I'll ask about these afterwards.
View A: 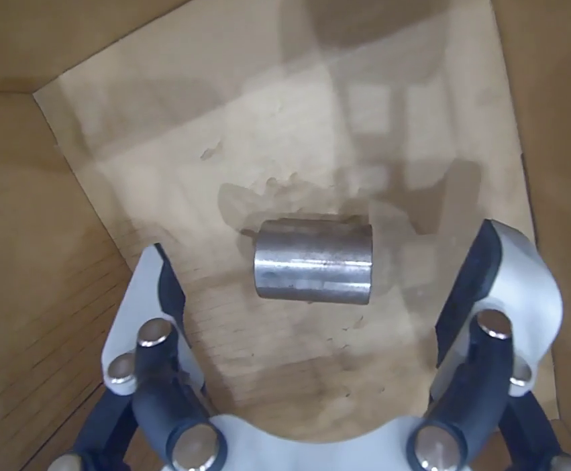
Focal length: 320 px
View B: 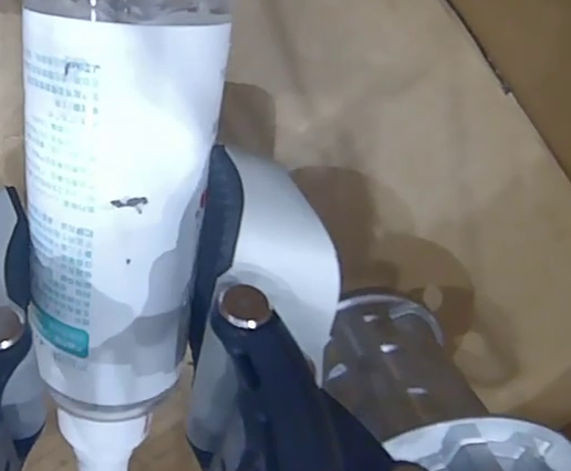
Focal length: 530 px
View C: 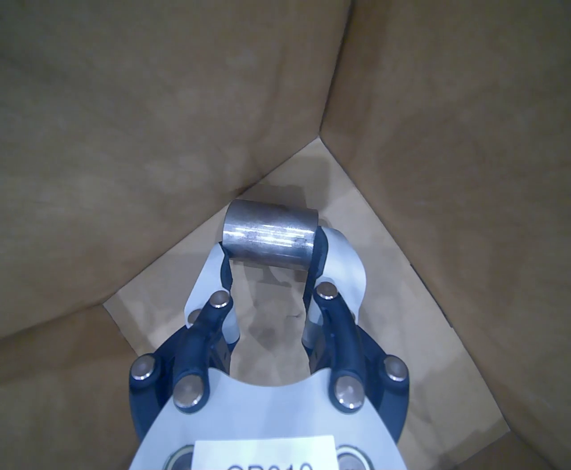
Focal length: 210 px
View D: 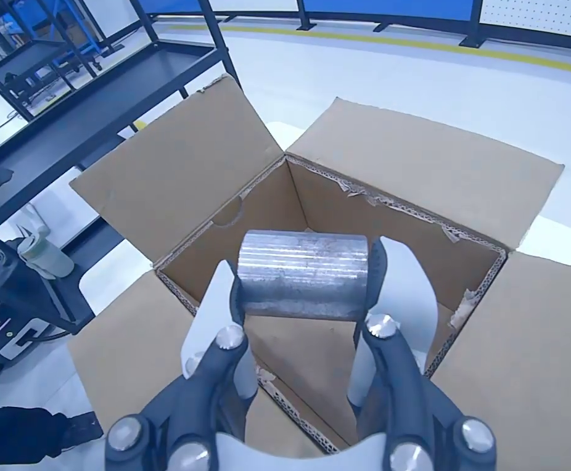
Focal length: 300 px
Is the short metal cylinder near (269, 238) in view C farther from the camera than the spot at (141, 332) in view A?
yes
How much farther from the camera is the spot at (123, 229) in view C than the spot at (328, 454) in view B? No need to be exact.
23 millimetres
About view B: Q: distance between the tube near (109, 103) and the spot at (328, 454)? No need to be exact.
58 millimetres
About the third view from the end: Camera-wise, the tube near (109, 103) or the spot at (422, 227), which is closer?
the tube near (109, 103)
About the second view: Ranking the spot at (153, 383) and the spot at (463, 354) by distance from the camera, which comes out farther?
the spot at (463, 354)
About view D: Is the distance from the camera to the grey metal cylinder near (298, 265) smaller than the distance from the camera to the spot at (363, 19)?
yes
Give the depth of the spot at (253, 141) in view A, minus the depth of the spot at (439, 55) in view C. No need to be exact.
112 millimetres
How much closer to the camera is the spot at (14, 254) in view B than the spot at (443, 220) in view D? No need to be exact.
189 millimetres
